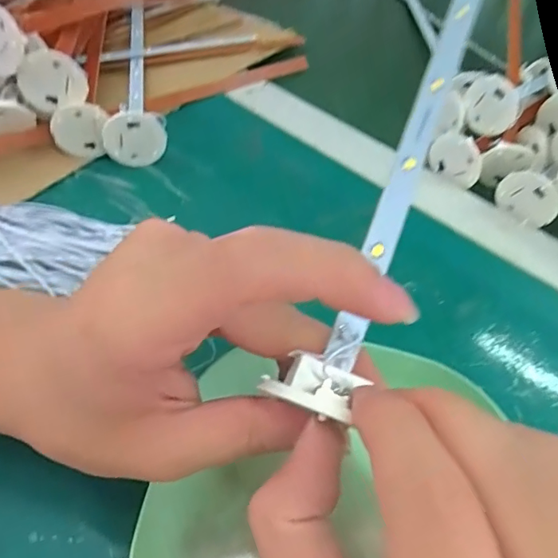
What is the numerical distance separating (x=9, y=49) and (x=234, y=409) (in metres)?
0.261

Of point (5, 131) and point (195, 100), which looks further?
point (195, 100)

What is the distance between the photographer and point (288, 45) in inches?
17.81

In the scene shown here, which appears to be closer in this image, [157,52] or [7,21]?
[7,21]

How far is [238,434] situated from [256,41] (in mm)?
397

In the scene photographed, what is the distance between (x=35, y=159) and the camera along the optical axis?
340 millimetres

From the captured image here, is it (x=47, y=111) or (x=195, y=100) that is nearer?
(x=47, y=111)

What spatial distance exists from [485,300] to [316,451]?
0.186 meters

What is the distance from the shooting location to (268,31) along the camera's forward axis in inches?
18.50

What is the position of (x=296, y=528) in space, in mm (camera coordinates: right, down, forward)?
(4, 61, 124)

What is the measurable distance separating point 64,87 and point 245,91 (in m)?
0.142

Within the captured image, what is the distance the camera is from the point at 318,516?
0.416ft

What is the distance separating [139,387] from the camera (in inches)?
5.49

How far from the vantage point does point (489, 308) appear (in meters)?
0.281

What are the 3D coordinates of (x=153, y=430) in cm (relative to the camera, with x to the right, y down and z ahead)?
(-3.7, 4.5, 15.0)

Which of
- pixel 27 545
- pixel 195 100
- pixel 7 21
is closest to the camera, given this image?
pixel 27 545

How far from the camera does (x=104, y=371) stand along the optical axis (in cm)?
13.3

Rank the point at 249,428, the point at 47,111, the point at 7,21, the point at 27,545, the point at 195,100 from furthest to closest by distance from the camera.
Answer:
1. the point at 195,100
2. the point at 47,111
3. the point at 7,21
4. the point at 27,545
5. the point at 249,428

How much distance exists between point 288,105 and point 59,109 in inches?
6.92

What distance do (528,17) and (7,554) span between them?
0.765 metres

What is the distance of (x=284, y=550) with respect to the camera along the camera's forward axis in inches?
4.82

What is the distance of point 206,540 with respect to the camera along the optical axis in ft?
0.662

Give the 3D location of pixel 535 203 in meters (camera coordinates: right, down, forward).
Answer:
(0.164, -0.048, 0.325)
